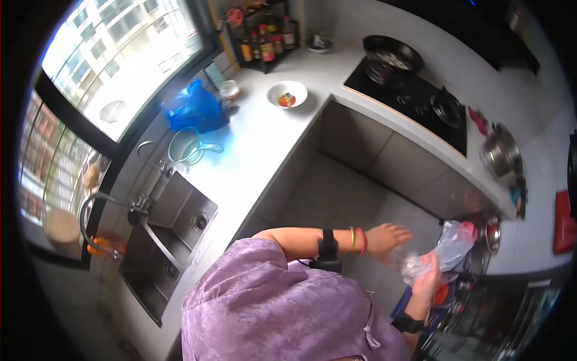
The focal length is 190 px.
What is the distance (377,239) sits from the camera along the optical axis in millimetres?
363

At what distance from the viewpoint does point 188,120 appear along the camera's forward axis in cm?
69.7

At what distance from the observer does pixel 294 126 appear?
0.766 metres

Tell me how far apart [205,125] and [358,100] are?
2.425ft

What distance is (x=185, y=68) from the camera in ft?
2.135

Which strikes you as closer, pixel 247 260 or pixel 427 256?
pixel 247 260

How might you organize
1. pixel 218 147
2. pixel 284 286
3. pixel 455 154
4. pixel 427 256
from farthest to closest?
pixel 455 154 → pixel 218 147 → pixel 427 256 → pixel 284 286

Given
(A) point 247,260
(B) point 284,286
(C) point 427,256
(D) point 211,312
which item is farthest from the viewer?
(C) point 427,256

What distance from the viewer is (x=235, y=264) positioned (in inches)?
8.03

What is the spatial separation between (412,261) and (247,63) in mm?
1253

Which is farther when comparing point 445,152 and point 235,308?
point 445,152

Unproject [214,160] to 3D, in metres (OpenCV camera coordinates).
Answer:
(-0.403, -0.074, 0.791)

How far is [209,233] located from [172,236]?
1.342 ft

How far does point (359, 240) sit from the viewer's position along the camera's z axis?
0.352 m

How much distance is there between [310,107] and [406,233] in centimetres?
64.7

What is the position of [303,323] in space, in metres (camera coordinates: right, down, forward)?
(0.002, 0.154, 0.150)

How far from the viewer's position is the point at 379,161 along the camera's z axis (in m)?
1.187

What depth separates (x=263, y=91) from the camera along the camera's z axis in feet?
2.734

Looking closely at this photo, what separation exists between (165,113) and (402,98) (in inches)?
46.23

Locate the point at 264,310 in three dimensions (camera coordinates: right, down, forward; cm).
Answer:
(-3.6, 13.1, 14.4)

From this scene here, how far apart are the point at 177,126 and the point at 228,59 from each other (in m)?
0.486

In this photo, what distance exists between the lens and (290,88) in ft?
2.642
